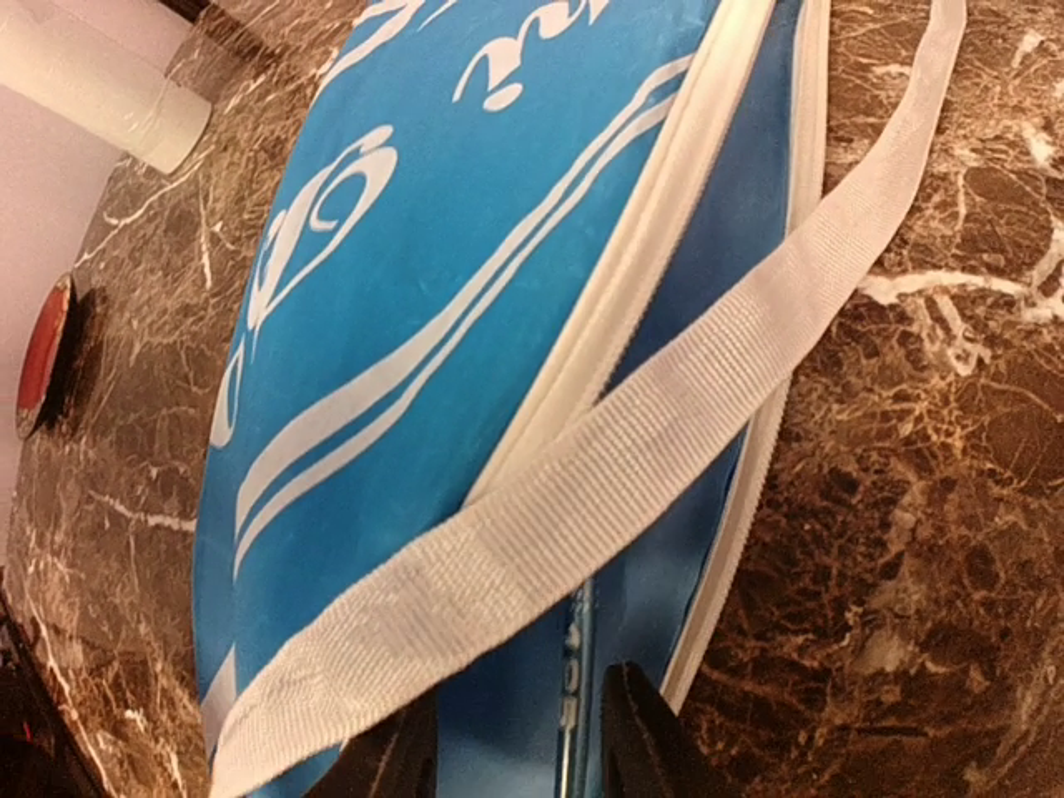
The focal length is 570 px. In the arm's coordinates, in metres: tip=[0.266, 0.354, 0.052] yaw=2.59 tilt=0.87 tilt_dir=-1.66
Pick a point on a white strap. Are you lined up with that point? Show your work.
White strap: pixel (474, 581)
Spot straight below the gripper: (570, 669)
Error right in the image ≈ 0.001 m
Error up in the image ≈ 0.021 m
Image right, in the arm's axes = (cos(yaw), sin(yaw)) = (cos(2.59), sin(2.59)) = (-0.852, 0.524)
Image up, in the arm's axes = (-sin(yaw), cos(yaw)) = (-0.524, -0.852)
Move = error right × image right + error up × image up = 0.001 × (-0.852, 0.524) + 0.021 × (-0.524, -0.852) = (-0.012, -0.017) m
Target = tip + move = (0.266, 0.354) + (-0.012, -0.017) = (0.254, 0.337) m
Length of the move = √((-0.012)² + (-0.017)²) = 0.021 m
Lined up (within 0.02 m)? 0.021 ≥ 0.02, so no
